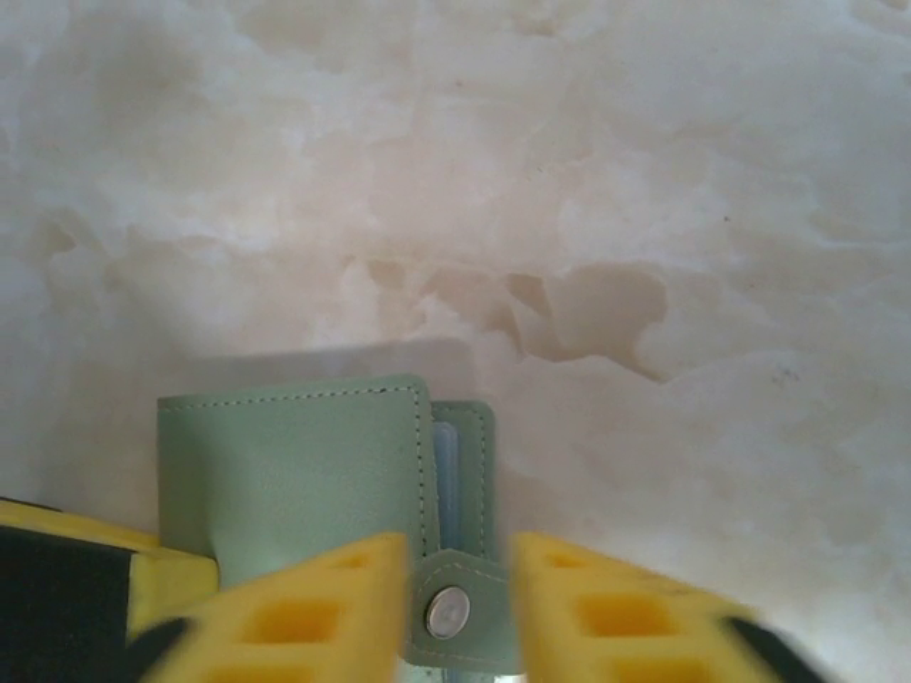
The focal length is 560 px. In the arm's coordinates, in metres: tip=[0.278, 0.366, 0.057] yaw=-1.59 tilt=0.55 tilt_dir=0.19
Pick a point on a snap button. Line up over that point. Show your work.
Snap button: pixel (450, 605)
Going straight down, the gripper lands at: (479, 510)
Gap right in the image ≈ -0.004 m
Gap up in the image ≈ -0.014 m
Image right, in the arm's axes = (cos(yaw), sin(yaw)) = (cos(-1.59), sin(-1.59)) = (-0.019, -1.000)
Image up, in the arm's axes = (-sin(yaw), cos(yaw)) = (1.000, -0.019)
Move = gap right · image right + gap up · image up = -0.004 · (-0.019, -1.000) + (-0.014) · (1.000, -0.019) = (-0.014, 0.004) m
Target = tip + move = (0.278, 0.366) + (-0.014, 0.004) = (0.264, 0.370) m
Distance to move = √((-0.014)² + 0.004²) = 0.015 m
Lined up before the move (within 0.02 m)? 0.015 < 0.02, so yes
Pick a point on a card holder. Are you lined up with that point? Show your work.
Card holder: pixel (276, 475)
Going straight down, the gripper lands at: (479, 510)
Gap right in the image ≈ -0.047 m
Gap up in the image ≈ 0.008 m
Image right, in the arm's axes = (cos(yaw), sin(yaw)) = (cos(-1.59), sin(-1.59)) = (-0.019, -1.000)
Image up, in the arm's axes = (-sin(yaw), cos(yaw)) = (1.000, -0.019)
Move = gap right · image right + gap up · image up = -0.047 · (-0.019, -1.000) + 0.008 · (1.000, -0.019) = (0.009, 0.047) m
Target = tip + move = (0.278, 0.366) + (0.009, 0.047) = (0.287, 0.413) m
Distance to move = √(0.009² + 0.047²) = 0.048 m
Lined up (within 0.02 m)? 0.048 ≥ 0.02, so no
